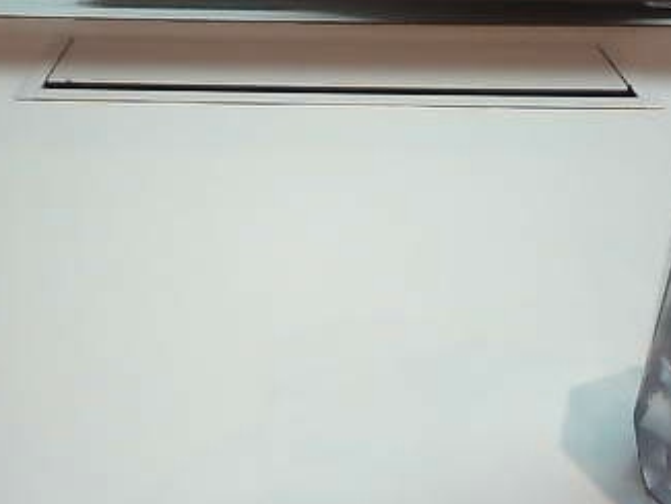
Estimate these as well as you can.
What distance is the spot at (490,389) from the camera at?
About 14.0 in.
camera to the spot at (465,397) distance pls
About 13.8 in.
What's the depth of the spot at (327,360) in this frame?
About 14.4 in.
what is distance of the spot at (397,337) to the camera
About 15.0 in.
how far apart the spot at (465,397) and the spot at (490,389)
About 0.4 in.
